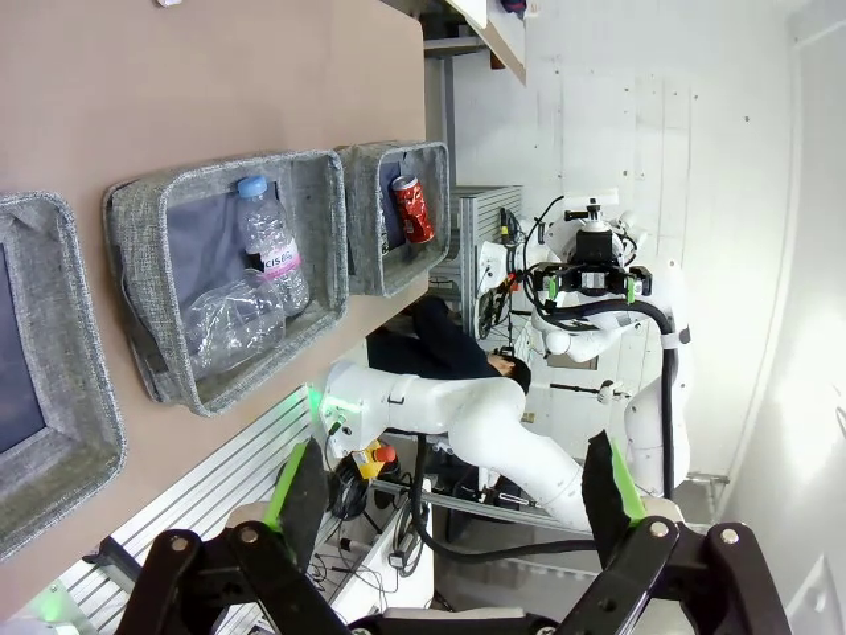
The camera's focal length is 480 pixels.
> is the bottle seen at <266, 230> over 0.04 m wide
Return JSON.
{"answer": true}
